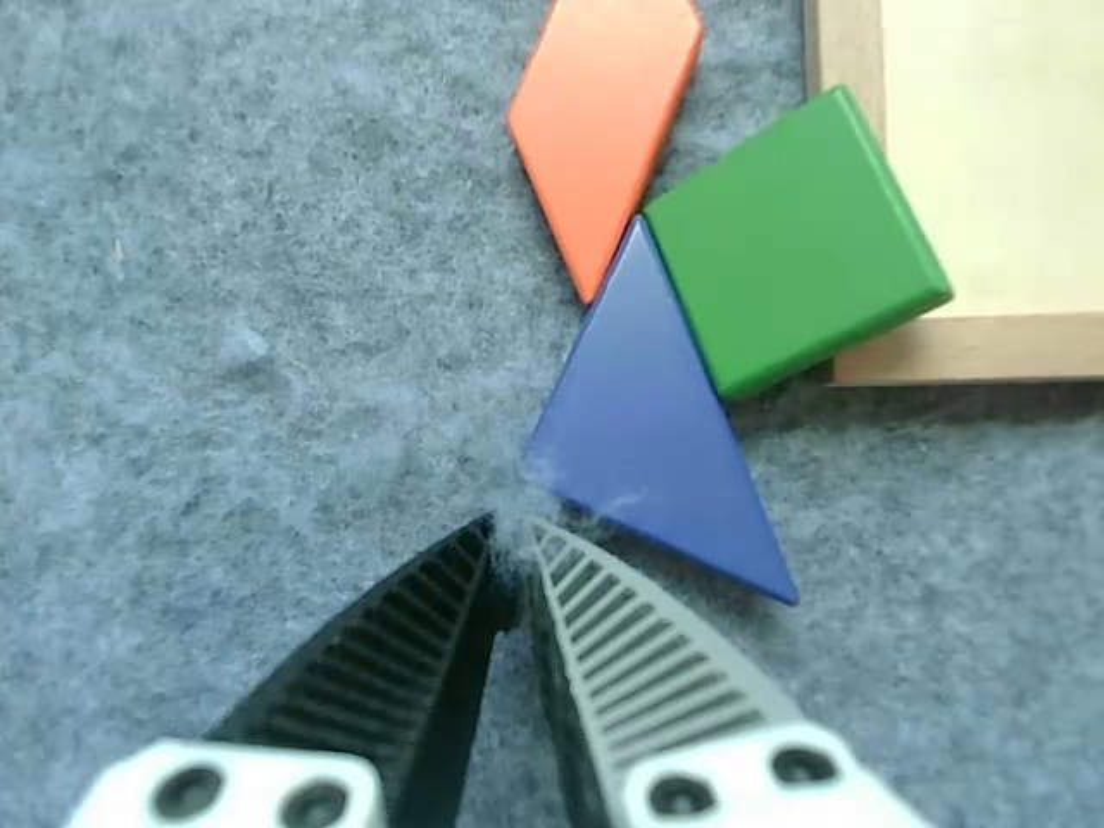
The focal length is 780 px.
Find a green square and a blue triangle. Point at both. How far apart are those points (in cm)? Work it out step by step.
Green square: pixel (796, 249), depth ≈ 11.5 cm
Blue triangle: pixel (633, 444), depth ≈ 12.0 cm
Offset in the image plane ≈ 3.7 cm
Depth offset = 12.0 − 11.5 = 0.5 cm
Total distance = √(offset in the image plane² + depth offset²) = √(3.7² + 0.5²) = 3.7 cm
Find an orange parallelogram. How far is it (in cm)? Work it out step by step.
Location: (611, 64)
Opposite edges: (512, 100), (654, 158)
Size in the image = √((654 − 512)² + (158 − 100)²) = 153 px
Real size ≈ 2.5 cm
Depth = focal length × real size ÷ size in the image = 780 × 2.5 ÷ 153 = 12.7 cm
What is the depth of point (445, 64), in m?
0.137
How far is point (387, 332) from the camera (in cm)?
13.6
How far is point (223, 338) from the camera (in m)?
0.138
